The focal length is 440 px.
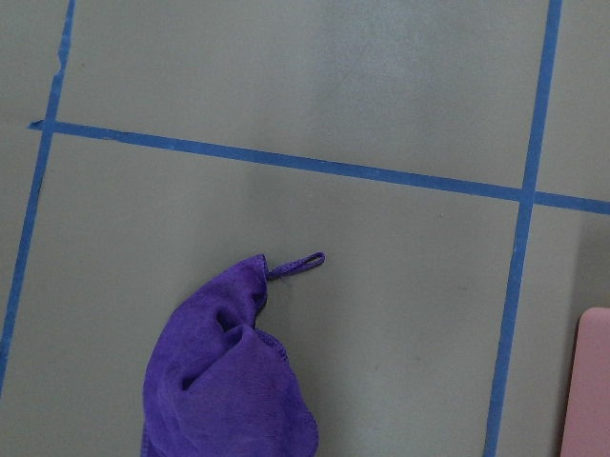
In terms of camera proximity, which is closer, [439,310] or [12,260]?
[439,310]

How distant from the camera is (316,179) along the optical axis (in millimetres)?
358

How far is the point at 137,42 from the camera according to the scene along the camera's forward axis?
0.378 metres

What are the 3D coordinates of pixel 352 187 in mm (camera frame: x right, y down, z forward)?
(37, -32, 355)

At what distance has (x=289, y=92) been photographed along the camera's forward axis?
0.364 m

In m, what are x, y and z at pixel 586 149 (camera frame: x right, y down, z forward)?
(0.218, -0.061, 0.341)

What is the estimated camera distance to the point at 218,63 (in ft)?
1.216

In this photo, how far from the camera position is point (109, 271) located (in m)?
0.369

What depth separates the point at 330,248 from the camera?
1.163 feet

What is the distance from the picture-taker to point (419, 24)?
358mm

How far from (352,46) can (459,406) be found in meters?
0.299

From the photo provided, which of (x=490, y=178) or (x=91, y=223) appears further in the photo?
(x=91, y=223)

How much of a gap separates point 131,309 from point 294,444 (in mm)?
169

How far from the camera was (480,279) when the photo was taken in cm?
34.3

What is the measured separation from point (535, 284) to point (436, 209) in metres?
0.094

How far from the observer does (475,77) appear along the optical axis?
1.155ft

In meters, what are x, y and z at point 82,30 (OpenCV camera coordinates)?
(-0.195, -0.171, 0.383)

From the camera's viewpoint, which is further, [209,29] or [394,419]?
[209,29]

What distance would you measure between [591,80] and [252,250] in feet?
0.985

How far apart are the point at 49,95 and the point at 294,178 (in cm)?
22.8

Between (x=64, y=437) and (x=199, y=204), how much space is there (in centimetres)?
22.4
